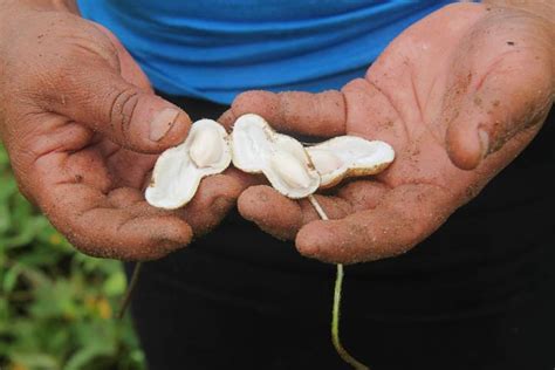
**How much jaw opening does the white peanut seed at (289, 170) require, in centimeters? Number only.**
0.9

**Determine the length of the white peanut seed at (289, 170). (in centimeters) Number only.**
1.6

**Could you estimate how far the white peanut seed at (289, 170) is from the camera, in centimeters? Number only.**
47.3

